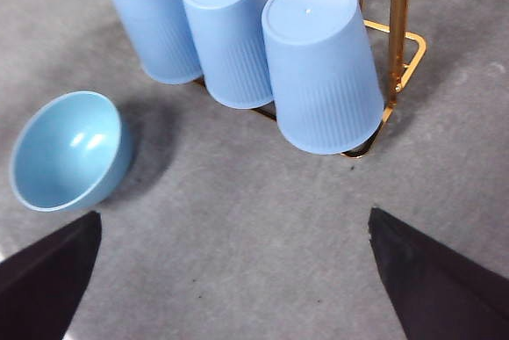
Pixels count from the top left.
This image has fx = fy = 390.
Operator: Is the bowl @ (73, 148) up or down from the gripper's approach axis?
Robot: down
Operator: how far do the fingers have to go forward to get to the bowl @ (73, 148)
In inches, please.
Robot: 11.1
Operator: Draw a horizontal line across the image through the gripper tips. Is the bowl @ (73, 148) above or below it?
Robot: above
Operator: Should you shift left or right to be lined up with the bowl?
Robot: left
